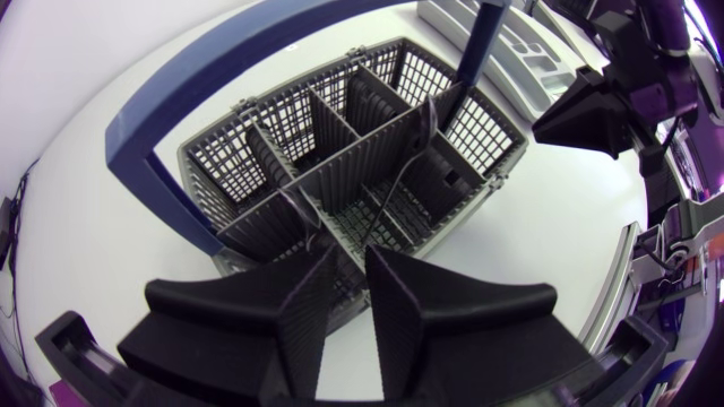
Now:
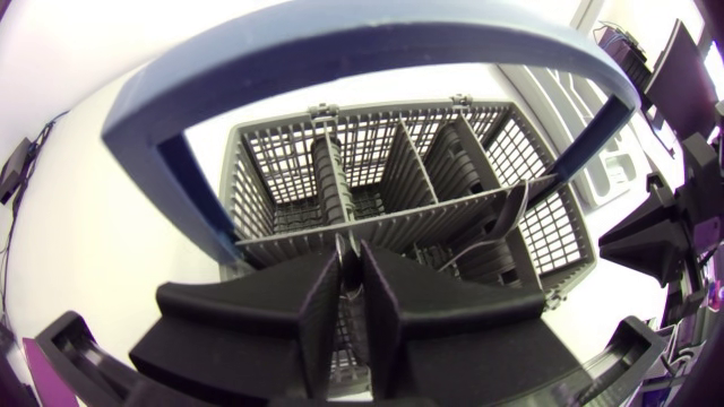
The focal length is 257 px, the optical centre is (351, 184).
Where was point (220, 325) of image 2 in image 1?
on the gripper
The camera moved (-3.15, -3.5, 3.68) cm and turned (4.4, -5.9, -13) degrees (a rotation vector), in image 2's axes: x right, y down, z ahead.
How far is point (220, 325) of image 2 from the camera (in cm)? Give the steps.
In image 1: it moves with the camera, so can't triangulate
Estimated depth ≈ 3.6 cm
